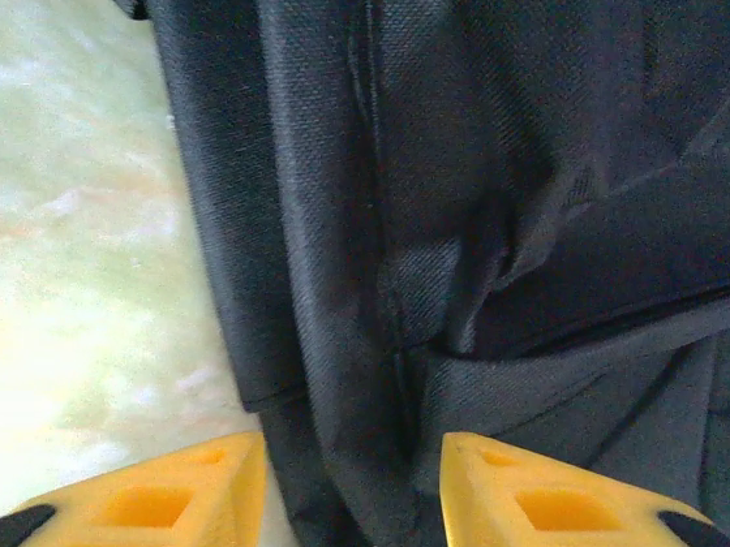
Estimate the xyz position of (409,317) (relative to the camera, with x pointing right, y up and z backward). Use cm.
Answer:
(1.2, -1.1, -13.4)

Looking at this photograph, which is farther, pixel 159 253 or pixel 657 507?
pixel 159 253

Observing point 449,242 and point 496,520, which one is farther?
point 449,242

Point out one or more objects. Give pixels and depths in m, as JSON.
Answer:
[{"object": "student bag", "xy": [477, 149], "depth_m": 0.121}]

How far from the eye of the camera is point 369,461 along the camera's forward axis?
0.146 meters

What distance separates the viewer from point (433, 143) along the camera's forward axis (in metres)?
0.118

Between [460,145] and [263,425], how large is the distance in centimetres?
10.2

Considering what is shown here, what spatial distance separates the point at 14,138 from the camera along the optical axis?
0.390ft

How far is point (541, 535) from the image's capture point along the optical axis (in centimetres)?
6.2

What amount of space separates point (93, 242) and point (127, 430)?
54mm

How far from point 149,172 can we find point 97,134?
1.6cm

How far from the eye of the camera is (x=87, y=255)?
132mm

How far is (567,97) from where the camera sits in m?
0.111

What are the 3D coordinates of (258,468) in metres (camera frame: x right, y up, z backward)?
(-0.019, -0.035, -0.090)

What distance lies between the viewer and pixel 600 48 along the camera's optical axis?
0.374 ft

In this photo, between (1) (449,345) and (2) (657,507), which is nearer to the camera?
(2) (657,507)

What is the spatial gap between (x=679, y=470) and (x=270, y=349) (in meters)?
0.229

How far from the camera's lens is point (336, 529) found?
176mm
